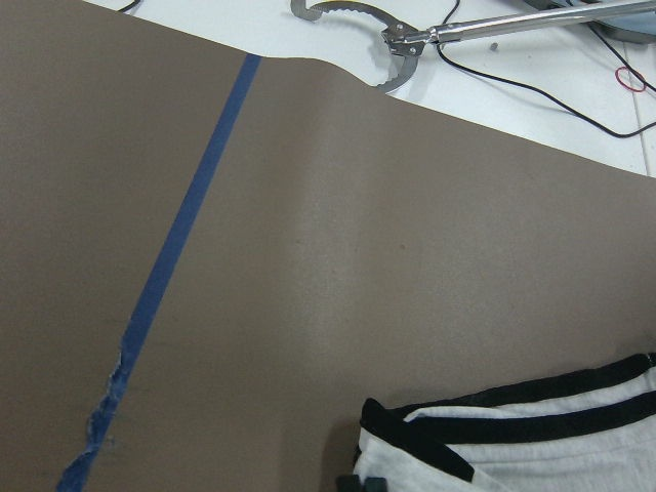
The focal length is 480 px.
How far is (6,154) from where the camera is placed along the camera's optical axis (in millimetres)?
253

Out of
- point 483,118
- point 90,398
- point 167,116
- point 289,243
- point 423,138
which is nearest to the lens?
point 90,398

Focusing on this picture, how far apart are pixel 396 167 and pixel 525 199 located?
8.9cm

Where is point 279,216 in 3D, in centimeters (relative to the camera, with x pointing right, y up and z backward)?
(-2.8, 1.8, -26.9)

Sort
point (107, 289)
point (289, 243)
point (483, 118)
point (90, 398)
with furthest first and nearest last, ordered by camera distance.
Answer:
1. point (483, 118)
2. point (289, 243)
3. point (107, 289)
4. point (90, 398)

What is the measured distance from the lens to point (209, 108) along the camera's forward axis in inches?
11.62

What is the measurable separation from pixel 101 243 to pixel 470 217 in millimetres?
211

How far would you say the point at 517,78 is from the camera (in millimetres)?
539

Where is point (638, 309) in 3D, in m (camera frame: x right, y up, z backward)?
(0.189, -0.037, -0.290)

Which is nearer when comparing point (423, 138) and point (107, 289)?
point (107, 289)

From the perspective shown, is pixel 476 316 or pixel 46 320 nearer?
pixel 46 320

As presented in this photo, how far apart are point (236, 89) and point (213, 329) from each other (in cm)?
16.0

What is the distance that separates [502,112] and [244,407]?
42.7cm

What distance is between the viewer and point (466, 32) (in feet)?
1.673

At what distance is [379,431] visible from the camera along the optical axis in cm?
20.8

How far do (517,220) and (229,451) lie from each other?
0.711ft

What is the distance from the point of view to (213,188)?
0.882ft

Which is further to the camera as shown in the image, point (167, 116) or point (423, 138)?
point (423, 138)

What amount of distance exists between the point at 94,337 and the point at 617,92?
0.611 m

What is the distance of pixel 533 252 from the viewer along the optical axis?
0.963 ft

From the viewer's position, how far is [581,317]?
0.279 meters

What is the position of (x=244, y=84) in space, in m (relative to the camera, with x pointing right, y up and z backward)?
(-0.055, 0.107, -0.310)

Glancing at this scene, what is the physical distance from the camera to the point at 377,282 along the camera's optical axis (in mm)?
262
